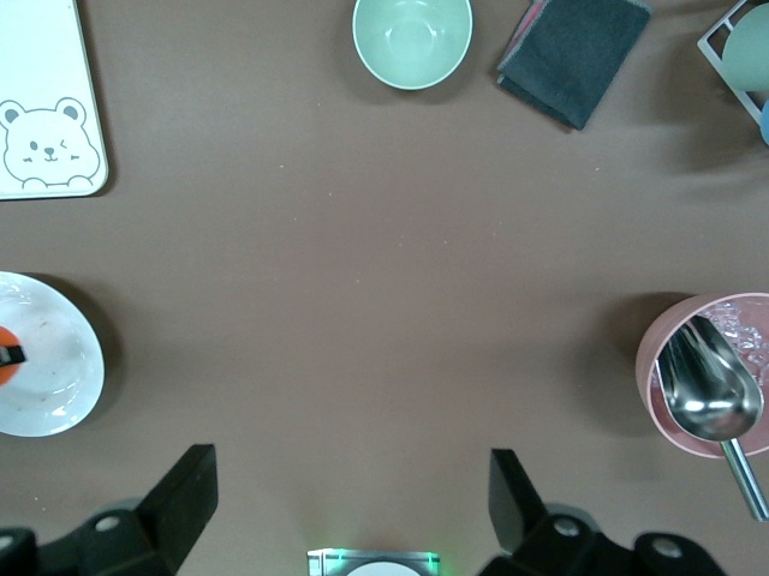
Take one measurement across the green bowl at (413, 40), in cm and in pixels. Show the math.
Actual span ≈ 12.0 cm
Edge pixels: (355, 45), (469, 45)
Span in pixels = 469 - 355 = 114 px
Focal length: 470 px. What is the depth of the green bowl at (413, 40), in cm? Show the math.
Distance from the camera = focal length × actual span / span in pixels = 470 × 12.0 / 114 = 49.5 cm
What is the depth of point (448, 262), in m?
0.579
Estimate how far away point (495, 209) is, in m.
0.562
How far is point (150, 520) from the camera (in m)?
0.112
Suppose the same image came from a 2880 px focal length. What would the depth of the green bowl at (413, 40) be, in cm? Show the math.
Distance from the camera = focal length × actual span / span in pixels = 2880 × 12.0 / 114 = 303.2 cm
